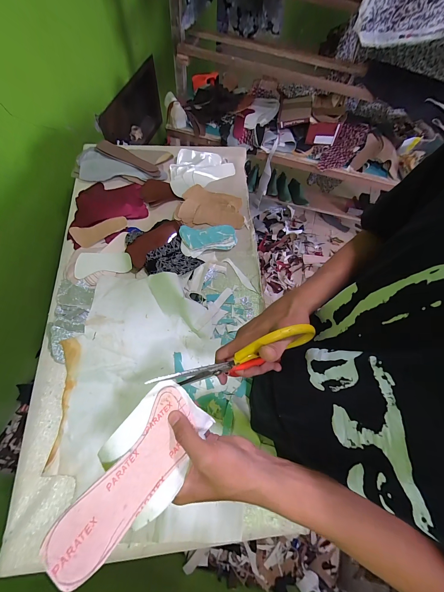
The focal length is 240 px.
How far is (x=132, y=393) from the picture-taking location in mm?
596

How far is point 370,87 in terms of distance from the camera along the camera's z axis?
965 millimetres

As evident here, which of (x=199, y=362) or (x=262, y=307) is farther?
(x=262, y=307)

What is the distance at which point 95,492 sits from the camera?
22.2 cm

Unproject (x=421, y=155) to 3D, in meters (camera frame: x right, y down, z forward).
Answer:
(0.949, -0.670, 1.153)

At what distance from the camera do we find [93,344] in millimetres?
613

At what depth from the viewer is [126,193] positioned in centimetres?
82.2

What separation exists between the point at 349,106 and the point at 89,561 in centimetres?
175.0

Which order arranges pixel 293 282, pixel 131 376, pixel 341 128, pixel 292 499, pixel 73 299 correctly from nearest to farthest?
pixel 292 499 < pixel 131 376 < pixel 73 299 < pixel 341 128 < pixel 293 282

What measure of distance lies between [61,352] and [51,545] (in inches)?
19.95

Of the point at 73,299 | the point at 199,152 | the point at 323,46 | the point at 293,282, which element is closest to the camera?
the point at 73,299

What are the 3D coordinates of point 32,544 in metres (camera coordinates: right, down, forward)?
(-0.367, 0.482, 0.471)

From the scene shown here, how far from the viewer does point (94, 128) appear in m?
1.152

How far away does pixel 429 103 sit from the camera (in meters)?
0.950

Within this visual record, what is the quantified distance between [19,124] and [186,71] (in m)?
0.731

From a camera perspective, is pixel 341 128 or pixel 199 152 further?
pixel 341 128

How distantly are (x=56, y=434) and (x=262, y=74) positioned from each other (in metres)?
1.488

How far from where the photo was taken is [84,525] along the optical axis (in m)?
0.205

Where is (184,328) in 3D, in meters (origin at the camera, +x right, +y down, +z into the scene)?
(-0.104, 0.091, 0.669)

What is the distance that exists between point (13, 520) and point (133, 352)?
1.251 ft

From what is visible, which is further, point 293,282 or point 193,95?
point 293,282

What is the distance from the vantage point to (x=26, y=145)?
104.0cm

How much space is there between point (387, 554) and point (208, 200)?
84.5 centimetres
